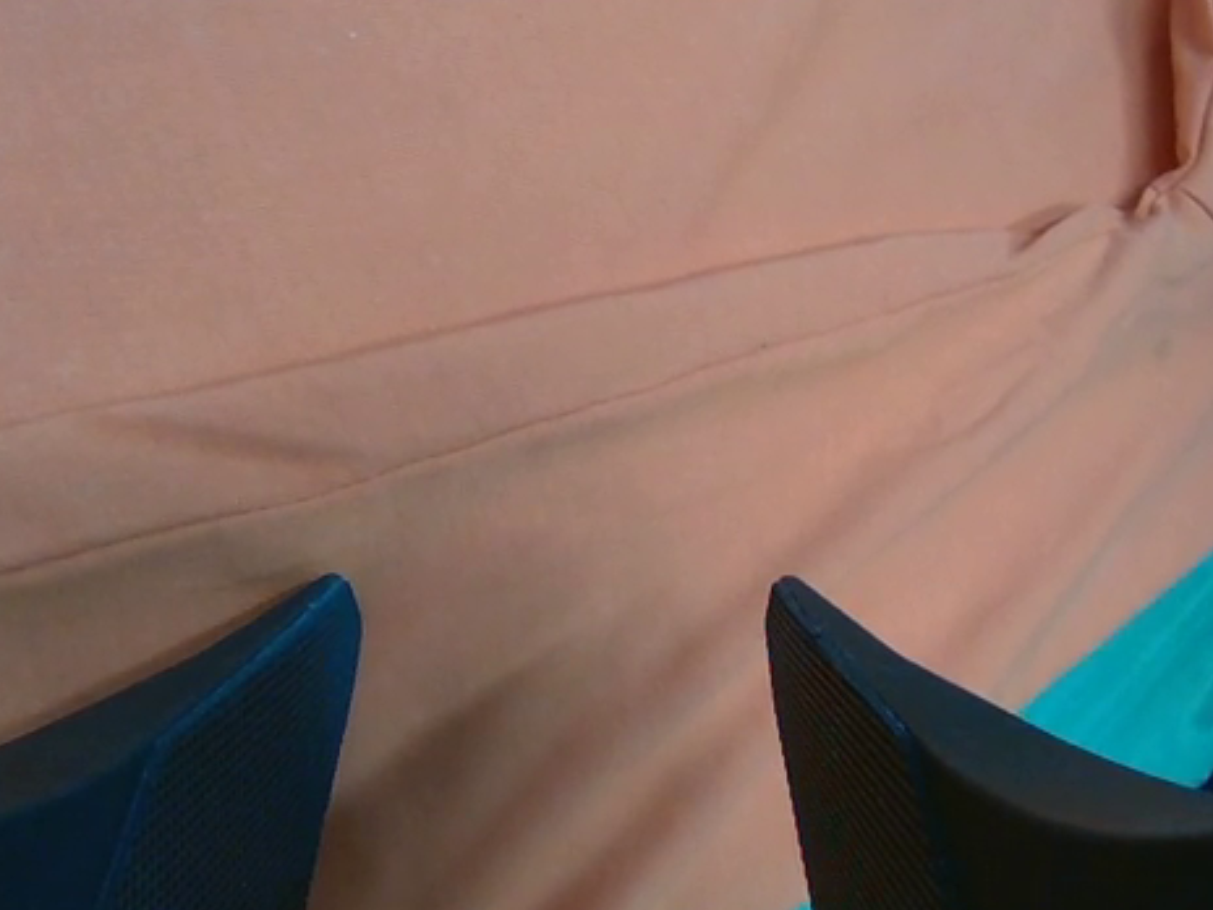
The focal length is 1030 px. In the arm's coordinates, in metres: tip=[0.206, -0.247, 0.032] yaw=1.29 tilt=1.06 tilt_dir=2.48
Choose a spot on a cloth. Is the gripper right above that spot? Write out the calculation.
Cloth: at (565, 241)
Where the gripper would land: (485, 598)
Gap right in the image ≈ 0.014 m
Gap up in the image ≈ 0.061 m
Image right, in the arm's axes = (cos(yaw), sin(yaw)) = (cos(1.29), sin(1.29)) = (0.277, 0.961)
Image up, in the arm's axes = (-sin(yaw), cos(yaw)) = (-0.961, 0.277)
Move = gap right * image right + gap up * image up = 0.014 * (0.277, 0.961) + 0.061 * (-0.961, 0.277) = (-0.055, 0.030) m
Goal = tip + move = (0.206, -0.247) + (-0.055, 0.030) = (0.151, -0.217) m
Distance to move = sqrt((-0.055)^2 + 0.030^2) = 0.063 m
Lined up (within 0.02 m)? 0.063 >= 0.02, so no
